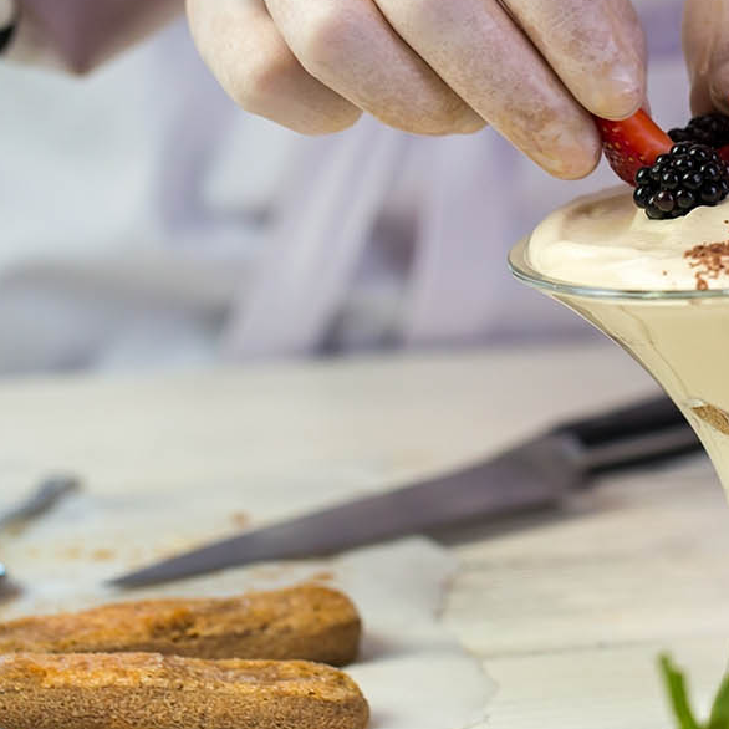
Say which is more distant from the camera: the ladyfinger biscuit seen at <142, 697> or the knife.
It would be the knife.
